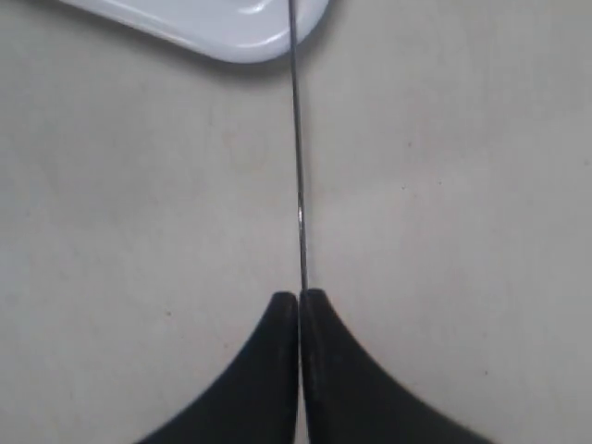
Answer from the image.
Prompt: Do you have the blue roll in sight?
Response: No.

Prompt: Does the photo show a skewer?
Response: Yes.

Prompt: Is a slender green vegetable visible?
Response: No.

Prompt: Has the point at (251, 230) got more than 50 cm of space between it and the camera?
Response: No.

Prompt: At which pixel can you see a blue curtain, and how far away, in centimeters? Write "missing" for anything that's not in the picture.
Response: missing

